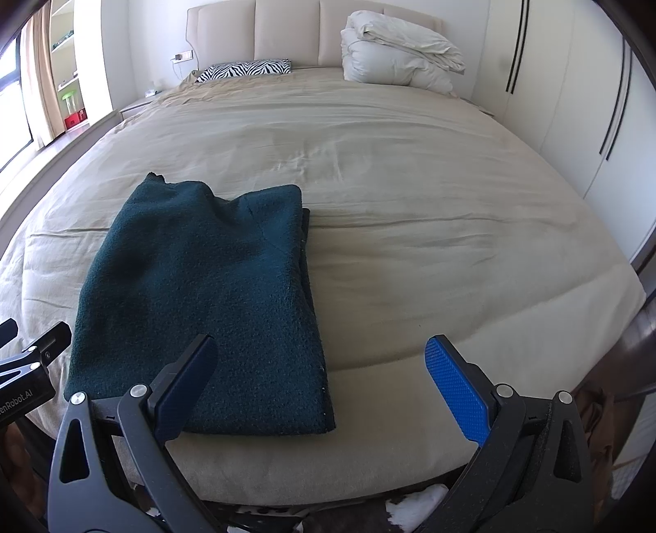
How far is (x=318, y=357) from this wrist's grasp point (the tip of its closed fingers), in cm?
3.6

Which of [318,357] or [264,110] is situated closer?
[318,357]

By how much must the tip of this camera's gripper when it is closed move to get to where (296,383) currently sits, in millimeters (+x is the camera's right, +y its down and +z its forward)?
(-18, 38, 16)

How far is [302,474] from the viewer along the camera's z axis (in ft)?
0.450

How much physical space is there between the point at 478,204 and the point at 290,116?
20.22 inches

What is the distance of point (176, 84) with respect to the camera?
4.789ft

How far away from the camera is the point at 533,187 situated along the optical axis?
0.474 metres

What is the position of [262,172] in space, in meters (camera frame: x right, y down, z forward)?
(-0.099, -0.149, 0.390)

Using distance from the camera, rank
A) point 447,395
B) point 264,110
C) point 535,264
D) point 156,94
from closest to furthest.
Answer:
point 447,395 → point 535,264 → point 264,110 → point 156,94

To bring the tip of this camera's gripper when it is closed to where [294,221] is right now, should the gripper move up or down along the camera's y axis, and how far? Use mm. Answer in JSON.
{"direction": "up", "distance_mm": 76}

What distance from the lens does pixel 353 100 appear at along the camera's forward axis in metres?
0.768

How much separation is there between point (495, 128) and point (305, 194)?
1038 mm

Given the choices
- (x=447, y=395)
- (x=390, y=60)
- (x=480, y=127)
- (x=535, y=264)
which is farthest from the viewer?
(x=390, y=60)

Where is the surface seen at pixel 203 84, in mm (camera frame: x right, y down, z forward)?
(-694, -1042, 1095)

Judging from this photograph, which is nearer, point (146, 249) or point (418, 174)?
point (146, 249)

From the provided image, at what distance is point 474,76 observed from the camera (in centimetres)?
158.8

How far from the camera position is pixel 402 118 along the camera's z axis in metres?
0.658

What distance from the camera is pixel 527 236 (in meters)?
0.338

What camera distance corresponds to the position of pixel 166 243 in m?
0.217

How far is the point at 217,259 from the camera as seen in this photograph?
8.41 inches

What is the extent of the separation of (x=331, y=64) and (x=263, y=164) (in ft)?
5.363

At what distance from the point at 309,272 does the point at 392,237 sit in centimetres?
11.4

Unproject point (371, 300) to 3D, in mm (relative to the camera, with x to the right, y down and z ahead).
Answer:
(47, 35, 242)

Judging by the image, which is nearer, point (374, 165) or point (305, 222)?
point (305, 222)

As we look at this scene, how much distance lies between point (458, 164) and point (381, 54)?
0.970m

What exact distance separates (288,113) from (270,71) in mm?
998

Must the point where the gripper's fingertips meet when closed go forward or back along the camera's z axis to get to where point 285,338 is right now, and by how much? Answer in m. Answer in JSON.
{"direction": "forward", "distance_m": 0.034}
